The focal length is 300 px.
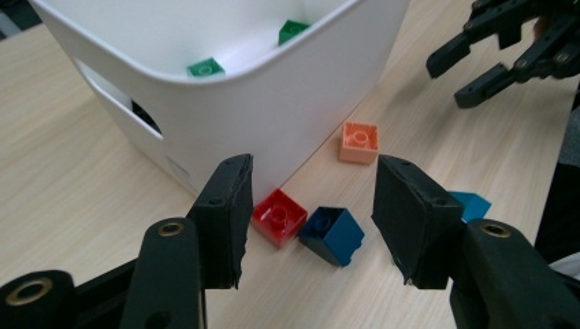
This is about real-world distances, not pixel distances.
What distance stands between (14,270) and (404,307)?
284mm

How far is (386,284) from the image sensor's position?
218 millimetres

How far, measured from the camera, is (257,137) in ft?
0.547

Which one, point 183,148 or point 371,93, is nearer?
point 183,148

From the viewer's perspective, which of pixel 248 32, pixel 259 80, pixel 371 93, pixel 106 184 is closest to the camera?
pixel 259 80

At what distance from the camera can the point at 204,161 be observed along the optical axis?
0.551ft

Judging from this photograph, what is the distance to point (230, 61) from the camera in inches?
13.61

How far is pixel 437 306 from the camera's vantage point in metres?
0.210

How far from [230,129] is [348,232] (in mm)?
120

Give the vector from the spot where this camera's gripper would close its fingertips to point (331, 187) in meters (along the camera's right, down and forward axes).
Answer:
(0.027, 0.012, 0.149)

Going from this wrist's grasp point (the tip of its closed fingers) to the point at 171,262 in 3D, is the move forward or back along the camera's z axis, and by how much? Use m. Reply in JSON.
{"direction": "back", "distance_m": 0.054}

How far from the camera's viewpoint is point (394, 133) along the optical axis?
300mm

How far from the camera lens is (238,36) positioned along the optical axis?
0.348m

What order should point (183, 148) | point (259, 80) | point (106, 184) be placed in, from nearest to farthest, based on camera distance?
point (259, 80) < point (183, 148) < point (106, 184)

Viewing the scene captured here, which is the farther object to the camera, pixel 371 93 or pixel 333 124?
pixel 371 93

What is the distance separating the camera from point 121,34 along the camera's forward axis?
0.244 m

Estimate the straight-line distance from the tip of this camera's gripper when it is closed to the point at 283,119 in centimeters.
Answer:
7.2

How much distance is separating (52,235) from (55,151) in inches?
3.46

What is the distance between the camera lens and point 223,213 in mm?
73

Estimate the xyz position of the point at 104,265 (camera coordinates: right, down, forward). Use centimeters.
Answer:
(-13.8, 7.5, 21.9)

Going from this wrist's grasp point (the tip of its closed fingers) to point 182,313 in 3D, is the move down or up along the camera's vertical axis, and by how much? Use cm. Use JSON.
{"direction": "down", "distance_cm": 1.7}

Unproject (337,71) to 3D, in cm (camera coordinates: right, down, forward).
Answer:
(3.2, -6.2, 20.0)

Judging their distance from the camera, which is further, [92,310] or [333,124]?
[333,124]

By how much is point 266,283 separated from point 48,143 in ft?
0.811

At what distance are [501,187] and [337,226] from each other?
0.557 ft

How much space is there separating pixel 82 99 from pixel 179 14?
142 millimetres

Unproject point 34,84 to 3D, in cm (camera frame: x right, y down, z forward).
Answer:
(-28.3, -8.9, 32.7)
